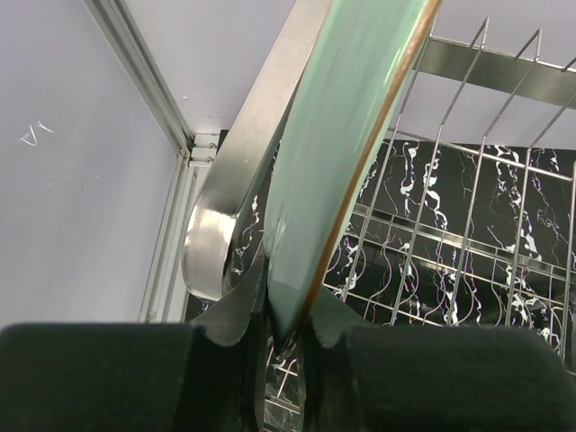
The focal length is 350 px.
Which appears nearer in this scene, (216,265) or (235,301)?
(235,301)

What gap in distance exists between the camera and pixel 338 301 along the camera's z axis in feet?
0.31

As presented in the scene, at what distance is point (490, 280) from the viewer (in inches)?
20.83

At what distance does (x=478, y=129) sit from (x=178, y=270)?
0.55m

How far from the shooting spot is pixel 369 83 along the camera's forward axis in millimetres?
68

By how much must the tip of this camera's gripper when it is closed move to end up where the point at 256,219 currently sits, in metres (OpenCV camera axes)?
(-0.051, -0.019, 0.432)

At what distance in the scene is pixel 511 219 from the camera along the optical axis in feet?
1.85

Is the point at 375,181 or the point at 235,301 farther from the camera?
the point at 375,181

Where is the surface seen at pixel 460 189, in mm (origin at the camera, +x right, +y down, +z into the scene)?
(288, -50, 588)

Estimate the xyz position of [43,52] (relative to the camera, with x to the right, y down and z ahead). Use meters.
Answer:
(-0.231, -0.157, 0.326)

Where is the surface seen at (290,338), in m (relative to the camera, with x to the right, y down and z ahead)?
(0.000, 0.033, 0.096)

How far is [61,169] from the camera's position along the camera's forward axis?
366 millimetres

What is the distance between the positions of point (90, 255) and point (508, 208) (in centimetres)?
62.7

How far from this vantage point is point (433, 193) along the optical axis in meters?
0.59

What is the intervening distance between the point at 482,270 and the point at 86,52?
605 millimetres

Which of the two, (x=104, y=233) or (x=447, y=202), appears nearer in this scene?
(x=104, y=233)

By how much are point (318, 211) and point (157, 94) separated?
0.53m

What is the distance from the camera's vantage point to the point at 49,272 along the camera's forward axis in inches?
14.29

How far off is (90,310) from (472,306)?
0.53 m

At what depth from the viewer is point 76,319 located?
41.4cm

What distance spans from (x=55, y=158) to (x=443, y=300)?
0.53 metres

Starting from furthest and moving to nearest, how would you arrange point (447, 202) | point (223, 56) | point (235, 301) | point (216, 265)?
point (447, 202), point (223, 56), point (216, 265), point (235, 301)

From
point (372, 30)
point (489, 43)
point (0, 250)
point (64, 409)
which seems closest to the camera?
point (64, 409)

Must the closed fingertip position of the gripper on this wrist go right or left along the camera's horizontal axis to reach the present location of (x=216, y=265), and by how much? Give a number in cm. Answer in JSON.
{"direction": "left", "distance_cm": 2.7}

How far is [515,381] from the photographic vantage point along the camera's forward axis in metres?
0.03

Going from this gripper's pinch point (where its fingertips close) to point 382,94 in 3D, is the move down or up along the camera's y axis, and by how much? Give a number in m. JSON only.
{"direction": "up", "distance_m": 0.043}

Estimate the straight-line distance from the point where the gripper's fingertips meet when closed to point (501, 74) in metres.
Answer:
0.20
